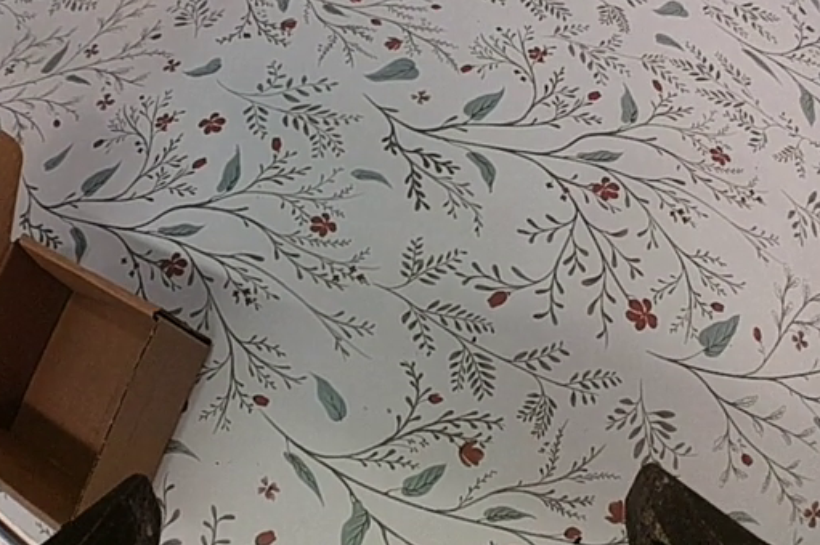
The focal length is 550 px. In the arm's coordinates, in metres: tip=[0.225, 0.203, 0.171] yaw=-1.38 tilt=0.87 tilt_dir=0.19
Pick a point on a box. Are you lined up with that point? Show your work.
Box: pixel (53, 375)
Going straight down, the gripper lands at: (392, 484)
Error right in the image ≈ -0.193 m
Error up in the image ≈ 0.047 m
Image right, in the arm's axes = (cos(yaw), sin(yaw)) = (cos(-1.38), sin(-1.38)) = (0.190, -0.982)
Image up, in the arm's axes = (-sin(yaw), cos(yaw)) = (0.982, 0.190)
Move = error right * image right + error up * image up = -0.193 * (0.190, -0.982) + 0.047 * (0.982, 0.190) = (0.009, 0.198) m
Goal = tip + move = (0.225, 0.203) + (0.009, 0.198) = (0.234, 0.401) m
Distance to move = sqrt(0.009^2 + 0.198^2) = 0.198 m
Lined up (within 0.02 m)? 0.198 >= 0.02, so no
